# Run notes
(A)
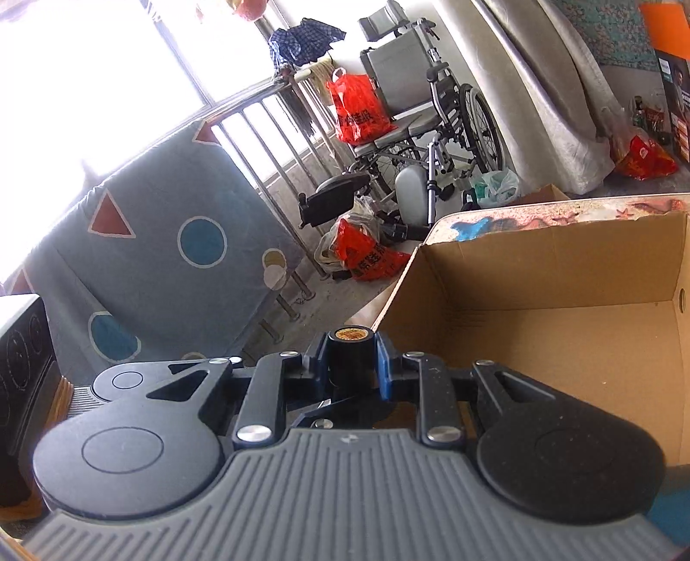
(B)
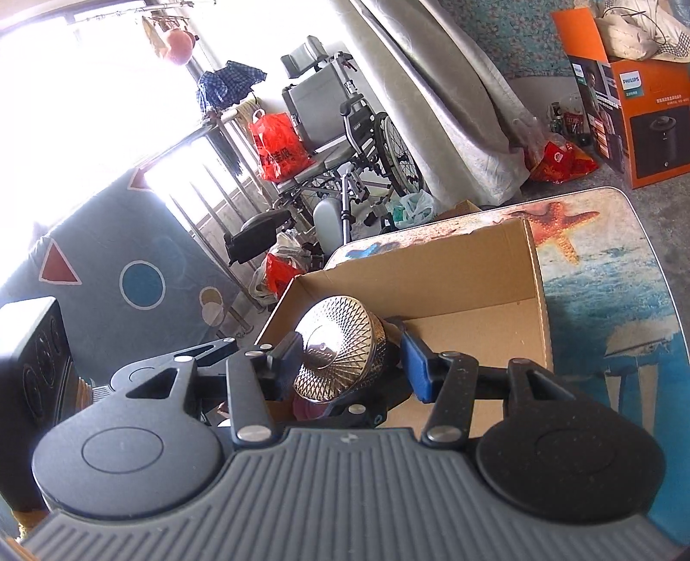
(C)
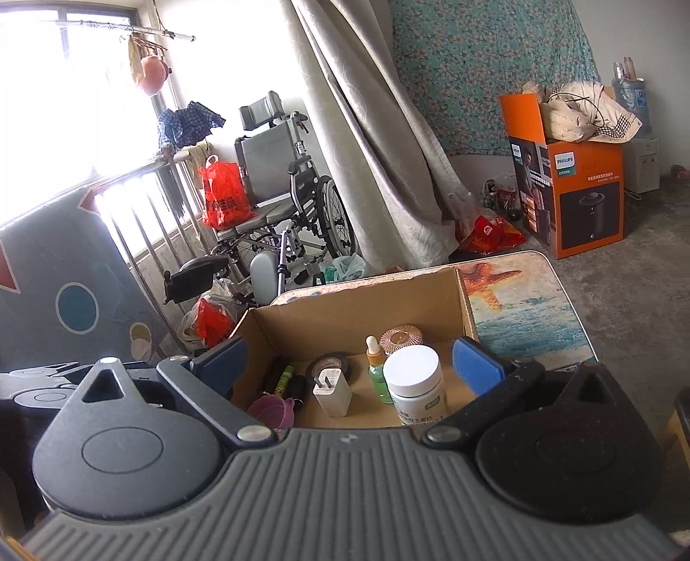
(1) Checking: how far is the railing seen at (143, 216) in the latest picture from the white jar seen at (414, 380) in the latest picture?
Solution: About 1780mm apart.
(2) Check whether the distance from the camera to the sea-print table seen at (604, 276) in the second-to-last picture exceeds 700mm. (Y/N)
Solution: N
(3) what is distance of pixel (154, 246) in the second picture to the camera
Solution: Its depth is about 1292mm.
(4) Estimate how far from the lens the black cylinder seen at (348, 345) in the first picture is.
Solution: Approximately 117mm.
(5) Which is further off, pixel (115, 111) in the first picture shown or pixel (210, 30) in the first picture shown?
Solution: It's pixel (210, 30) in the first picture shown.
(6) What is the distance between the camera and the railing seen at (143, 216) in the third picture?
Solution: Its depth is about 1521mm.
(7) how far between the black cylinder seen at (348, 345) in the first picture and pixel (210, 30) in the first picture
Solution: They're about 2166mm apart.
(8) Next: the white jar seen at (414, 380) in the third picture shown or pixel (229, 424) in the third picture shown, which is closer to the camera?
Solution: Pixel (229, 424) in the third picture shown sits closer.
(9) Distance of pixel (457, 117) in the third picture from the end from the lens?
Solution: Roughly 1295mm.
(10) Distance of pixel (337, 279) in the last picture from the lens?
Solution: Approximately 1541mm.
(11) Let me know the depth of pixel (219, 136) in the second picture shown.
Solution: Around 1754mm.
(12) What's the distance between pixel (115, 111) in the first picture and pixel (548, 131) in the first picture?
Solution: It's about 1931mm.
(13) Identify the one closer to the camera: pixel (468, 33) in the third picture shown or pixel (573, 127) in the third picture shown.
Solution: Pretty sure it's pixel (573, 127) in the third picture shown.
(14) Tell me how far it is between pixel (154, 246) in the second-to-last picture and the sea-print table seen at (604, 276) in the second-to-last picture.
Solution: Somewhere around 1562mm.
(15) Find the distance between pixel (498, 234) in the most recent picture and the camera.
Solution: 1447mm or so.
